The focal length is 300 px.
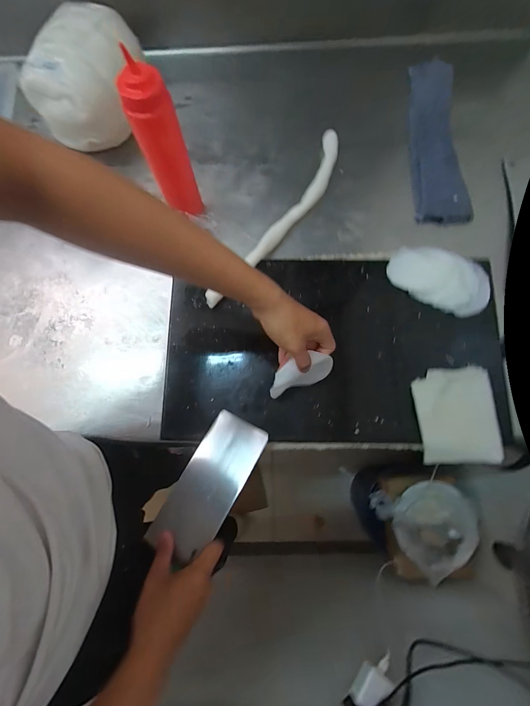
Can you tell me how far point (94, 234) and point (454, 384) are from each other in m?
0.51

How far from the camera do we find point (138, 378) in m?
0.52

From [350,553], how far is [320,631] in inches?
18.69

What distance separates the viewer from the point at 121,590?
1.347ft

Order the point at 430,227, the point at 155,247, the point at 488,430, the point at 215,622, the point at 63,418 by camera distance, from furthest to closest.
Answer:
the point at 215,622 → the point at 430,227 → the point at 63,418 → the point at 488,430 → the point at 155,247

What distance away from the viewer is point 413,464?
1.24m

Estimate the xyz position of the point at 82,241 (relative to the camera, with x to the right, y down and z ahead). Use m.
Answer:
(-0.164, -0.101, 0.268)

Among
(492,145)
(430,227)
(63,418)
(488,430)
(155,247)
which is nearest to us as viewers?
(155,247)

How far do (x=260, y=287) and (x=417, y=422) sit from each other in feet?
1.10

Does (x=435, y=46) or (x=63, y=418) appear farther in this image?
(x=435, y=46)

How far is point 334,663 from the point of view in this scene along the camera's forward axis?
637 mm

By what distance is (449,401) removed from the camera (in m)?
0.46

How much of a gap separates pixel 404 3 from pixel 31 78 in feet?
2.84

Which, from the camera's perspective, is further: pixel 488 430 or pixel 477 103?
pixel 477 103

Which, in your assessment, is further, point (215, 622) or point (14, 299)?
point (215, 622)

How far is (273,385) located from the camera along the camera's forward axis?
426mm

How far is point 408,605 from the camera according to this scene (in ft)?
2.66

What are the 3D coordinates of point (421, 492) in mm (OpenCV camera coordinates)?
(469, 418, 894)

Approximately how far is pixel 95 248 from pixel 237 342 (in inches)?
10.49

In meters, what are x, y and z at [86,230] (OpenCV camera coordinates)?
(-0.153, -0.105, 0.255)

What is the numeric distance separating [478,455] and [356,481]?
2.996 feet

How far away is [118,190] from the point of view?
0.24 meters

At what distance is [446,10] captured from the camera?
2.479ft
